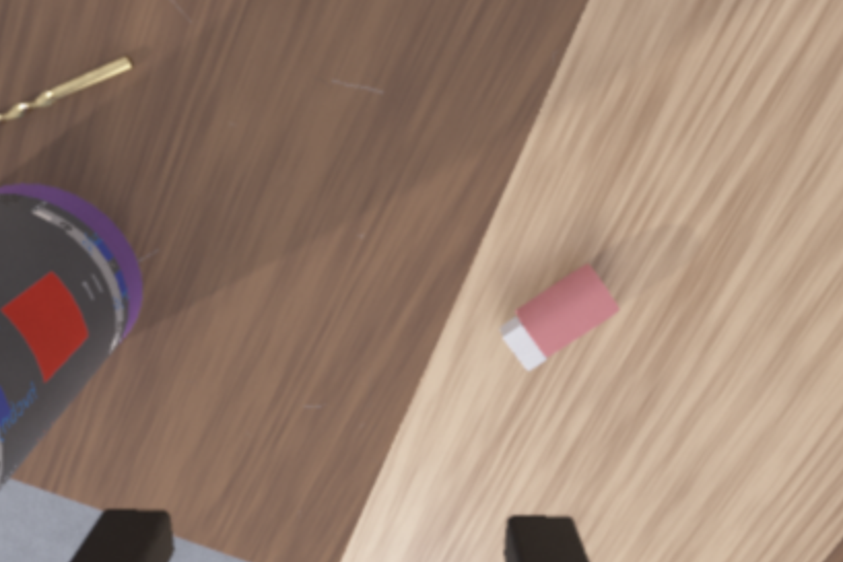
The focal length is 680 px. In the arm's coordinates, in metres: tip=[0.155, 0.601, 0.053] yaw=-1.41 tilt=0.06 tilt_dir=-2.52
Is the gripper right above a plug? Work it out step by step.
Plug: at (559, 315)
Spot straight below the gripper: (359, 288)
Gap right in the image ≈ 0.072 m
Gap up in the image ≈ -0.002 m
Image right, in the arm's axes = (cos(yaw), sin(yaw)) = (cos(-1.41), sin(-1.41)) = (0.160, -0.987)
Image up, in the arm's axes = (-sin(yaw), cos(yaw)) = (0.987, 0.160)
Move = gap right · image right + gap up · image up = 0.072 · (0.160, -0.987) + (-0.002) · (0.987, 0.160) = (0.010, -0.071) m
Goal = tip + move = (0.155, 0.601) + (0.010, -0.071) = (0.165, 0.530) m
Distance to move = √(0.010² + (-0.071)²) = 0.072 m
Lined up (within 0.02 m)? 0.072 ≥ 0.02, so no
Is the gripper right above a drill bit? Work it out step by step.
Drill bit: at (54, 95)
Spot straight below the gripper: (359, 288)
Gap right in the image ≈ -0.097 m
Gap up in the image ≈ 0.065 m
Image right, in the arm's axes = (cos(yaw), sin(yaw)) = (cos(-1.41), sin(-1.41)) = (0.160, -0.987)
Image up, in the arm's axes = (-sin(yaw), cos(yaw)) = (0.987, 0.160)
Move = gap right · image right + gap up · image up = -0.097 · (0.160, -0.987) + 0.065 · (0.987, 0.160) = (0.049, 0.106) m
Goal = tip + move = (0.155, 0.601) + (0.049, 0.106) = (0.204, 0.707) m
Distance to move = √(0.049² + 0.106²) = 0.117 m
Lined up (within 0.02 m)? 0.117 ≥ 0.02, so no
